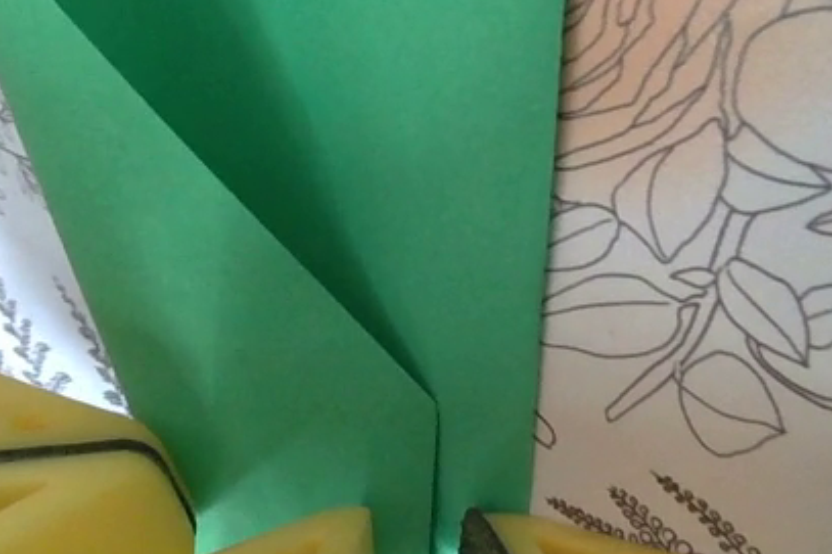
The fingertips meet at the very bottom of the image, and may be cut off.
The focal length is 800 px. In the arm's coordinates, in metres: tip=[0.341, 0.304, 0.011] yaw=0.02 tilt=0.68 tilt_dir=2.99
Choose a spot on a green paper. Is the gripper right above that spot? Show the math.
Green paper: at (270, 21)
Spot straight below the gripper: (439, 540)
Error right in the image ≈ -0.018 m
Error up in the image ≈ 0.058 m
Image right, in the arm's axes = (cos(yaw), sin(yaw)) = (cos(0.02), sin(0.02)) = (1.000, 0.020)
Image up, in the arm's axes = (-sin(yaw), cos(yaw)) = (-0.020, 1.000)
Move = error right × image right + error up × image up = -0.018 × (1.000, 0.020) + 0.058 × (-0.020, 1.000) = (-0.019, 0.058) m
Goal = tip + move = (0.341, 0.304) + (-0.019, 0.058) = (0.322, 0.362) m
Distance to move = √((-0.019)² + 0.058²) = 0.061 m
Lined up (within 0.02 m)? 0.061 ≥ 0.02, so no
